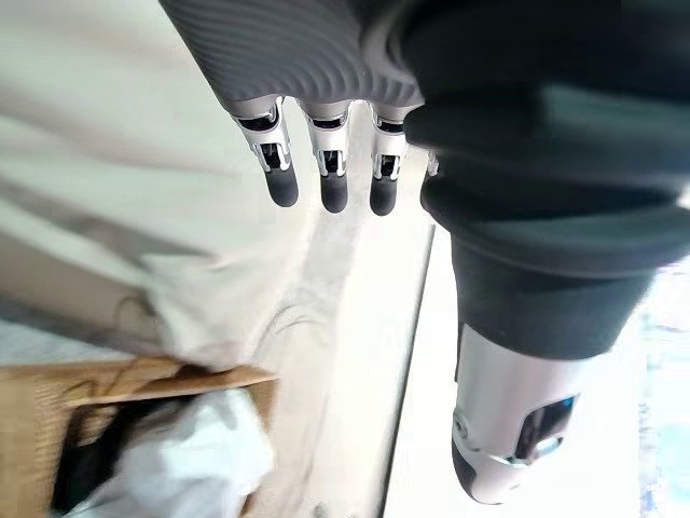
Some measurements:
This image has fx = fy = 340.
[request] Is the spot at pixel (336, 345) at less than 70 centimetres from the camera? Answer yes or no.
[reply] no
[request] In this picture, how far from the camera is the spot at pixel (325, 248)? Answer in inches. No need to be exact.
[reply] 49 inches
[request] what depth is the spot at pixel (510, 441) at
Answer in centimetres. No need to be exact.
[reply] 6 centimetres
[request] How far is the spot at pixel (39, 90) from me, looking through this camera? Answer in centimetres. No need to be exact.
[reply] 23 centimetres
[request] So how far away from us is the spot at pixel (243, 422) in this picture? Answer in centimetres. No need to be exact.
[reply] 55 centimetres
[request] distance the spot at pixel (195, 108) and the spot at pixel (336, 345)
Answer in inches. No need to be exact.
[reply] 46 inches
